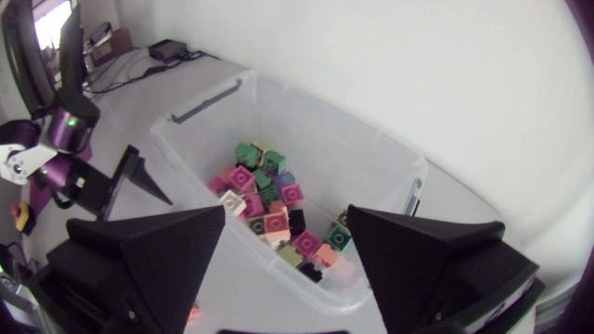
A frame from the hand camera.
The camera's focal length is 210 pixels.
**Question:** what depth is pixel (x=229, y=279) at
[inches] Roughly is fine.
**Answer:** The depth is 10 in.

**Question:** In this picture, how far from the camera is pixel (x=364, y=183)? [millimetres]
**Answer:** 278 mm, roughly.

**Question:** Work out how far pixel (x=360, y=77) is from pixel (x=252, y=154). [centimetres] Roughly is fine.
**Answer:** roughly 32 cm

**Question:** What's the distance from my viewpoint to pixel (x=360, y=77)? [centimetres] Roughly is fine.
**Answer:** Approximately 46 cm.

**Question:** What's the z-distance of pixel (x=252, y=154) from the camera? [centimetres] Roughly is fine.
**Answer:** About 34 cm.

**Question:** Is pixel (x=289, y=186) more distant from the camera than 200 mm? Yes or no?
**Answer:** yes

